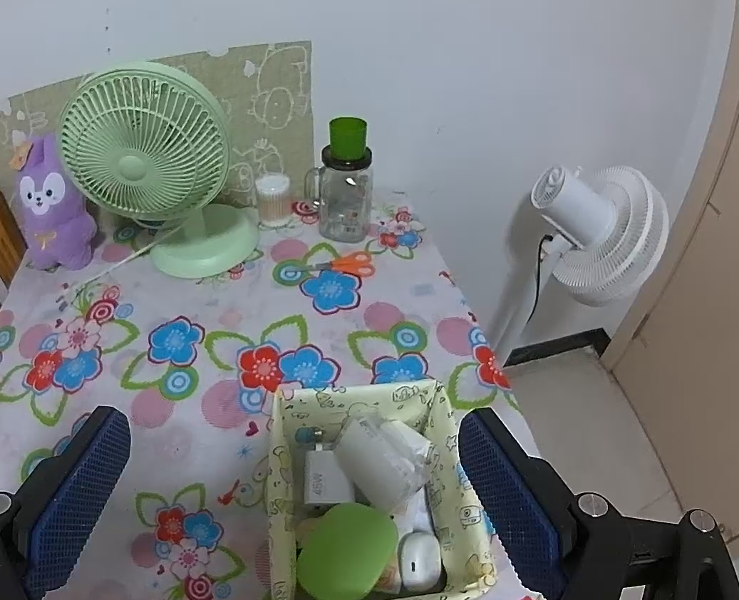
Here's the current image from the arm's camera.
In camera coordinates, the surface at (x=164, y=114) has a depth of 388 mm.
The Euclidean distance from the surface at (x=423, y=388) to the surface at (x=484, y=3) measures 618 mm.
The camera is separated from the surface at (x=589, y=454) by 1212 mm.
In camera coordinates, the surface at (x=647, y=458) has a depth of 1192 mm.
Taking depth into account, the surface at (x=589, y=454) and the surface at (x=164, y=114) are 1408 mm apart.
From the lens, the surface at (x=90, y=444) is about 85 mm away.
For the surface at (x=484, y=3) versus the surface at (x=611, y=405), the deeper object is the surface at (x=611, y=405).
The Euclidean distance from the surface at (x=90, y=444) to the surface at (x=647, y=458) measures 1582 mm.
